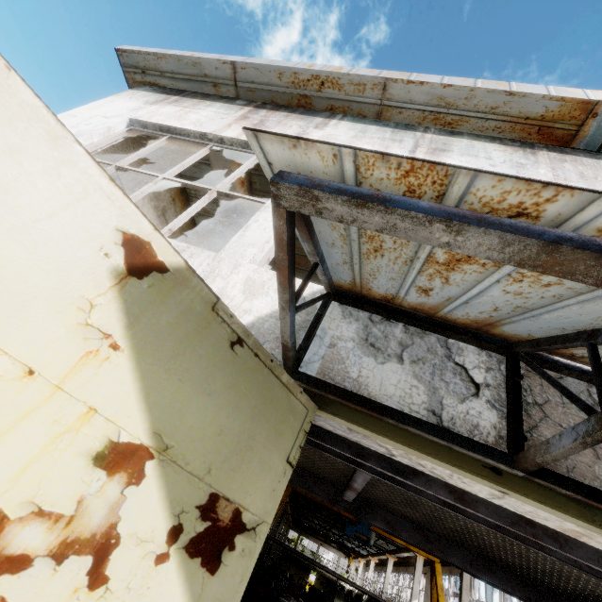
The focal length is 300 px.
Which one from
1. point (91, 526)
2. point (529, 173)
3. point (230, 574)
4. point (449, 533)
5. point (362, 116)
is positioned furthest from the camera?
point (362, 116)

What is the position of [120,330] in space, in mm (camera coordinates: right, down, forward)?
(-695, 114, 1161)

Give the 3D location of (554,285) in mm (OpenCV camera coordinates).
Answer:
(1000, -61, 1192)

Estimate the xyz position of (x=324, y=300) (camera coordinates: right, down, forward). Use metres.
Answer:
(0.20, 0.00, 2.57)

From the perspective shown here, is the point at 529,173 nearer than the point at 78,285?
No

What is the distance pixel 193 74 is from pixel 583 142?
7.49m

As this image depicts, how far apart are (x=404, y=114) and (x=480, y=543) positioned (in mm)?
6428

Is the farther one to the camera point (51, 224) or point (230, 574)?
point (230, 574)

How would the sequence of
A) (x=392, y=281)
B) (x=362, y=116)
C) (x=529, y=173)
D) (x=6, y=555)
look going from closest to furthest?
(x=6, y=555)
(x=392, y=281)
(x=529, y=173)
(x=362, y=116)

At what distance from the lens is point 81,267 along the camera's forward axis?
43.0 inches

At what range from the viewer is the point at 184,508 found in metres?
1.26

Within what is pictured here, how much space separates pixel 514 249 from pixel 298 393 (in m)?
1.38

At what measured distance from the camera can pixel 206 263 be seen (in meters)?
2.98

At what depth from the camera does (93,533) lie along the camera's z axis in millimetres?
1019

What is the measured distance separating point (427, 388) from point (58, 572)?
205cm

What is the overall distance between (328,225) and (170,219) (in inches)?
339

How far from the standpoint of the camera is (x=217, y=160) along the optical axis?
5.75 m

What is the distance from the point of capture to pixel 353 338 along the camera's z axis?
2414mm

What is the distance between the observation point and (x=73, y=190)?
3.62ft

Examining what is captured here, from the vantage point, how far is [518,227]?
86cm

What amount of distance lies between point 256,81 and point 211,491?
720 cm

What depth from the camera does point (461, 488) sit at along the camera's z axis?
1.99 m

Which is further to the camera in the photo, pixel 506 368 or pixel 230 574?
pixel 506 368
